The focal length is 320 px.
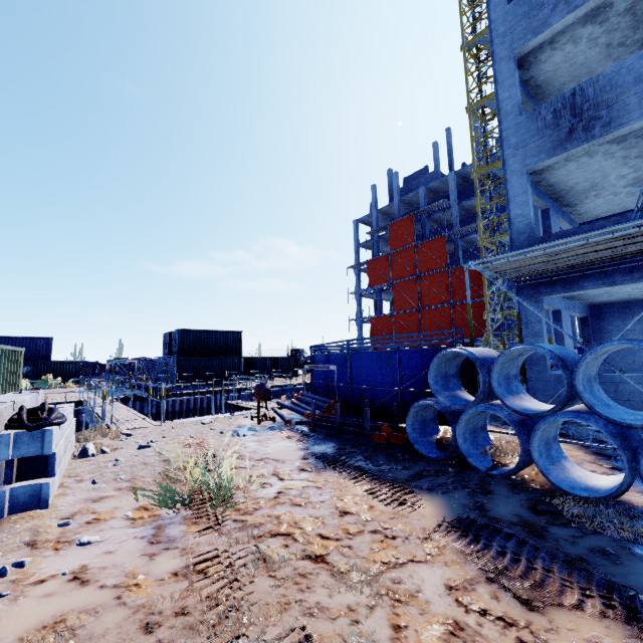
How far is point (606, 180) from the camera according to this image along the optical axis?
1153cm

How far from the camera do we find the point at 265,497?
5070mm

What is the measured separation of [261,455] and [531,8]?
603 inches

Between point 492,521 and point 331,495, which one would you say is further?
point 331,495

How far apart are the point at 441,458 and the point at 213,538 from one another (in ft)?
14.9

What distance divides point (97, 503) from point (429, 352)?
24.6ft

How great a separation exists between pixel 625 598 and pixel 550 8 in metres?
14.3

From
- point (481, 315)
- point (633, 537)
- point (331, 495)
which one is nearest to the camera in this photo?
point (633, 537)

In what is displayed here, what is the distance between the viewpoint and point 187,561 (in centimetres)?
354

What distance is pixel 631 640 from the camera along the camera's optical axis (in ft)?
8.07

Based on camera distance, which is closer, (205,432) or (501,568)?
(501,568)

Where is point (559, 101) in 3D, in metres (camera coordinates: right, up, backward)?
(6.89, 6.37, -9.33)

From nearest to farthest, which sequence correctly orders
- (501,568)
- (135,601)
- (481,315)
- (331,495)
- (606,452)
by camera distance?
(135,601) → (501,568) → (331,495) → (606,452) → (481,315)

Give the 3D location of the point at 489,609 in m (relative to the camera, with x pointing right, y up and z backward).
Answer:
(1.51, -2.58, -2.88)

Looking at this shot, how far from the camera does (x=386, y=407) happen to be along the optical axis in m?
9.47

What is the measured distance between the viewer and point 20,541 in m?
4.04

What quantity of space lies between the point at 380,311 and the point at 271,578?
142 feet

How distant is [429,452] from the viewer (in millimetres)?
6836

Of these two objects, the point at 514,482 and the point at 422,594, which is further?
the point at 514,482

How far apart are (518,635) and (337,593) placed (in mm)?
1515

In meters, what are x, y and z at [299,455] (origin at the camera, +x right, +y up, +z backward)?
(-0.49, -3.07, -7.37)

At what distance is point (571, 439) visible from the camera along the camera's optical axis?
700 cm

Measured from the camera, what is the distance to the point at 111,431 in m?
9.00
